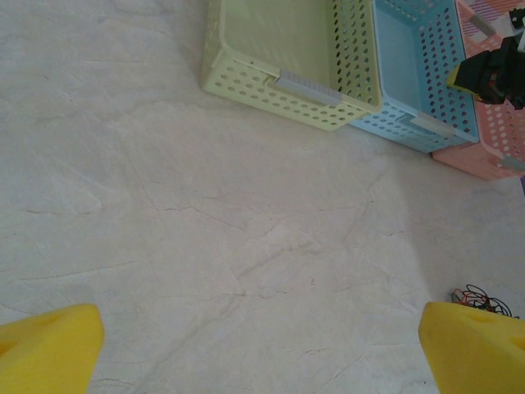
If you push the blue basket near x=427, y=116 toward the centre of the photo, on which side of it are you, left or right?
right
Which vertical edge of the frame is the closest one to the blue basket near x=427, y=116, left or right?
right
